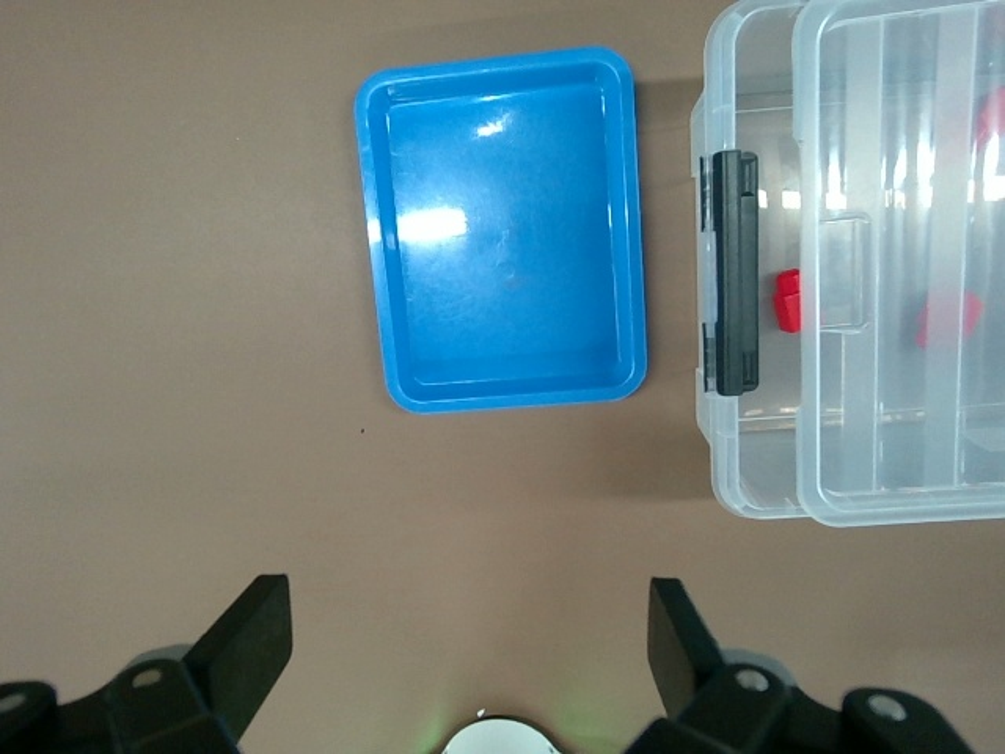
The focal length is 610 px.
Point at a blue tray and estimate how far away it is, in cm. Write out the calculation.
Position in the image: (500, 164)
Opposite edges: (490, 60), (522, 406)
Apparent size = √((522 − 490)² + (406 − 60)²) = 347 px
Real size ≈ 33.1 cm
Distance = focal length × real size / apparent size = 610 × 33.1 / 347 = 58.2 cm
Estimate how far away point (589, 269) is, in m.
0.62
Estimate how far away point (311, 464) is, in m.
0.67
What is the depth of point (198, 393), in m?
0.66
